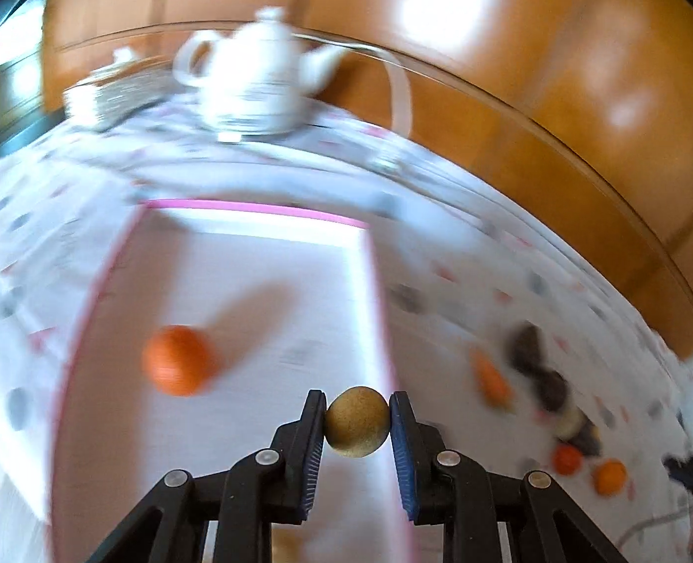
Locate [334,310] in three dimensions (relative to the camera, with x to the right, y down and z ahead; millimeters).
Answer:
(-9, 21, 223)

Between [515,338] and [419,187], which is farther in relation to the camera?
[419,187]

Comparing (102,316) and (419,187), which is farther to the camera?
(419,187)

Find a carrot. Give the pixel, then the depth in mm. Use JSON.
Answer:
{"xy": [491, 382], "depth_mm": 212}

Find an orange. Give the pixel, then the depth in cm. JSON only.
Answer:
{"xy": [177, 359], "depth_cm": 13.4}

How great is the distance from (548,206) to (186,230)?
508mm

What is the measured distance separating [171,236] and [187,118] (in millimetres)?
295

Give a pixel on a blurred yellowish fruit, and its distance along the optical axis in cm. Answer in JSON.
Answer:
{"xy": [287, 551], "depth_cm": 11.1}

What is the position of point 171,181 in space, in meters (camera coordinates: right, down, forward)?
(-0.187, -0.113, 0.277)

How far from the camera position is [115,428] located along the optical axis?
0.409 ft

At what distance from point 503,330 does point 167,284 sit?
30.5 centimetres

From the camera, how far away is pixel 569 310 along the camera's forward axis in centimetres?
34.1

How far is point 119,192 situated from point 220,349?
0.747 ft

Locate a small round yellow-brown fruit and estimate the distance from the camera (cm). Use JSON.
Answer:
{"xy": [356, 422], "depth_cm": 9.5}

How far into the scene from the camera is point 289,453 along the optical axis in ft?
0.232

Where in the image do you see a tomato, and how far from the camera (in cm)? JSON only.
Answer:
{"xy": [567, 459], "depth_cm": 17.7}

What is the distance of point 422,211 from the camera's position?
1.073ft

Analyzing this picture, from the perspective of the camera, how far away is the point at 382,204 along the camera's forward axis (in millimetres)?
320

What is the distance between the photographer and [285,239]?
255mm

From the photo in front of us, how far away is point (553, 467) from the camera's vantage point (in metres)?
0.186

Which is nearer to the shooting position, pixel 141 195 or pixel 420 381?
pixel 420 381

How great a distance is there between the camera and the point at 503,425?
0.204 m

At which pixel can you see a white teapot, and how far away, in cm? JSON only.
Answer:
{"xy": [258, 74], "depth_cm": 30.2}
